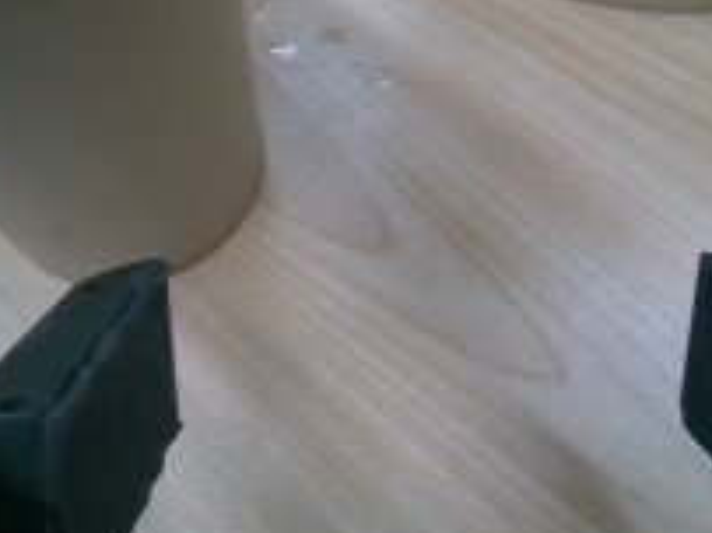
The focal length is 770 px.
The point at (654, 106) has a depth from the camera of 15.4cm.
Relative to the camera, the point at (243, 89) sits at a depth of 12.6cm.
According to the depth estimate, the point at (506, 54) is 16.3cm from the camera.
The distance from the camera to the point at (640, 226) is 14.2cm.
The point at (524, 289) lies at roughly 13.8cm from the camera.
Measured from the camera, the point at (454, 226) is 14.5cm away.
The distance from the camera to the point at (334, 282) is 14.1cm.
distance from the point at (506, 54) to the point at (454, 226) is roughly 4.4cm
